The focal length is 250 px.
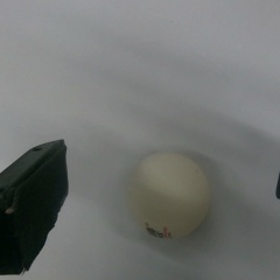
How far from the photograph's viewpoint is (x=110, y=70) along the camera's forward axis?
0.163 metres

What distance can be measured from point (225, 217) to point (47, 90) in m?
0.131

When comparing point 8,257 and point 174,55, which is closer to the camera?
point 8,257

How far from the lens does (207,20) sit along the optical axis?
17.1 centimetres

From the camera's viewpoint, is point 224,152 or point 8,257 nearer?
point 8,257

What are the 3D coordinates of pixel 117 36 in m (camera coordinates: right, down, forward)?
(-0.015, -0.069, 0.170)

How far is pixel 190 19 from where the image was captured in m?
0.172

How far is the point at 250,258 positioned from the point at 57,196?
0.362 ft

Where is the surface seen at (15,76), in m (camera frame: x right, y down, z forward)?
(-0.080, -0.041, 0.164)

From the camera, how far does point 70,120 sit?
156 mm

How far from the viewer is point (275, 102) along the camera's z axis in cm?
15.6

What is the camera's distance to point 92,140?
15.2 cm

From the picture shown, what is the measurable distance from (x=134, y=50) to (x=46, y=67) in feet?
0.192

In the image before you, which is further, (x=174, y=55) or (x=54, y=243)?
(x=174, y=55)

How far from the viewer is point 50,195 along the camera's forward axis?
7.8cm

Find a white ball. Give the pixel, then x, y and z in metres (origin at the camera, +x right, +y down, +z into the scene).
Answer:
(168, 195), at (0.012, 0.024, 0.108)

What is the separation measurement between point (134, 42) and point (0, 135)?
0.103 metres

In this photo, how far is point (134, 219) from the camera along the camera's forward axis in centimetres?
14.1
